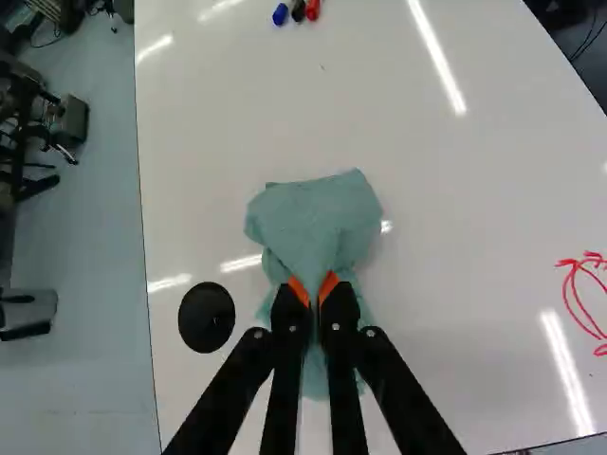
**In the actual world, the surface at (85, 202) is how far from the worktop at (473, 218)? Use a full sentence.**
The surface at (85, 202) and the worktop at (473, 218) are 2248 mm apart.

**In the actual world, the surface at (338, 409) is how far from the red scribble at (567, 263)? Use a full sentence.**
The surface at (338, 409) and the red scribble at (567, 263) are 265 mm apart.

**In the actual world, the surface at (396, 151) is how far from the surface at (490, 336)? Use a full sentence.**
The surface at (396, 151) and the surface at (490, 336) are 220 mm apart.

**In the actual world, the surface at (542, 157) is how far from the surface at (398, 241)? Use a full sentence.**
The surface at (542, 157) and the surface at (398, 241) are 169 mm apart.

